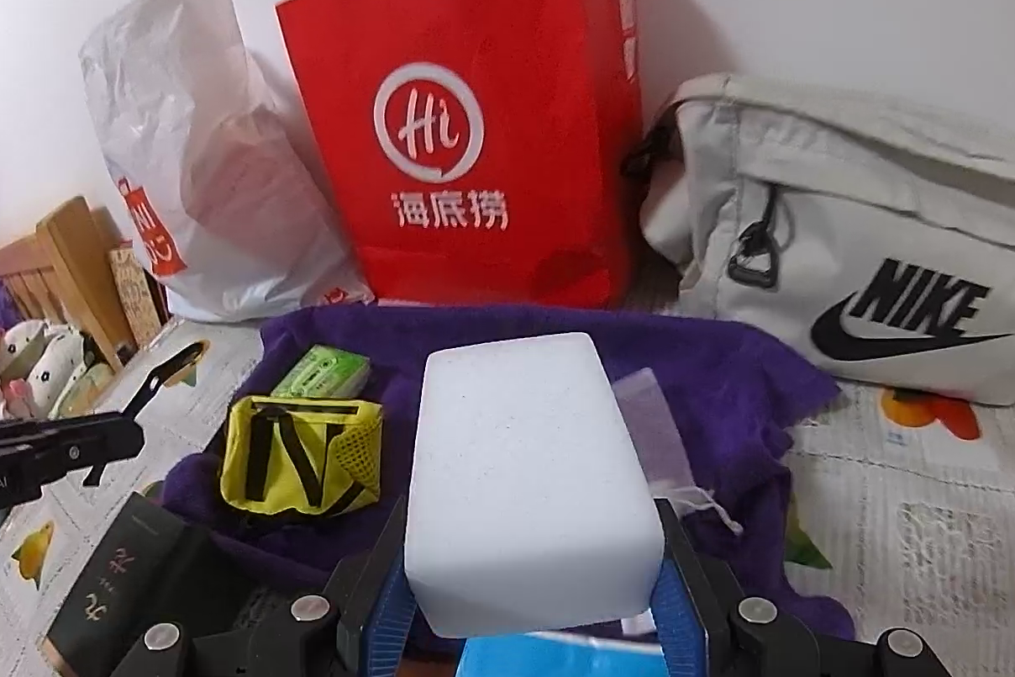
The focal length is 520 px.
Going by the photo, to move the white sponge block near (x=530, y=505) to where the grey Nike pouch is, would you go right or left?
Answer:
right
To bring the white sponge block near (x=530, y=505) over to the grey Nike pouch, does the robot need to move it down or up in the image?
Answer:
up
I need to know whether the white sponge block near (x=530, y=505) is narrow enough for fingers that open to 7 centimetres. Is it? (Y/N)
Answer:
Y
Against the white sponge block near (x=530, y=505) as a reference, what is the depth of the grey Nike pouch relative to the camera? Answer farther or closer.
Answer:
farther
